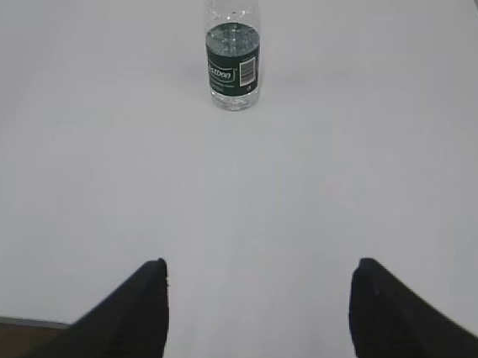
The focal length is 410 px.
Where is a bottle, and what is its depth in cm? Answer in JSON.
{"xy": [233, 20], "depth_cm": 40.9}
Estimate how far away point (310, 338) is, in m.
0.33
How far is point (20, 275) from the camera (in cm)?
35.7
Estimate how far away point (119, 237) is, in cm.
38.3
